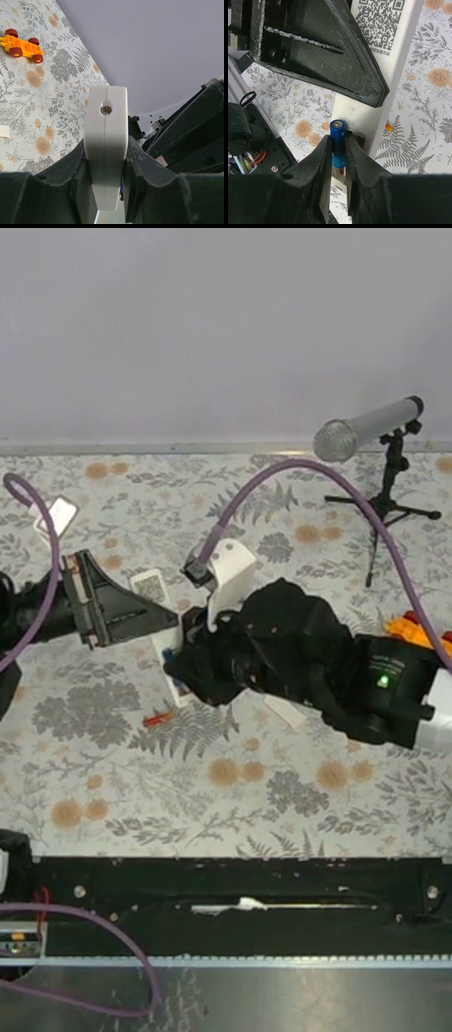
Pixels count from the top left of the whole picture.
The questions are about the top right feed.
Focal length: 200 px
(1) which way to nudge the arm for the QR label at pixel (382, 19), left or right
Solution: right
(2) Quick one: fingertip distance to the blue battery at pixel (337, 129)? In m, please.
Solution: 0.020 m
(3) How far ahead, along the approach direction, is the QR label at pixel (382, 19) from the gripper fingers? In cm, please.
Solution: 2.5 cm
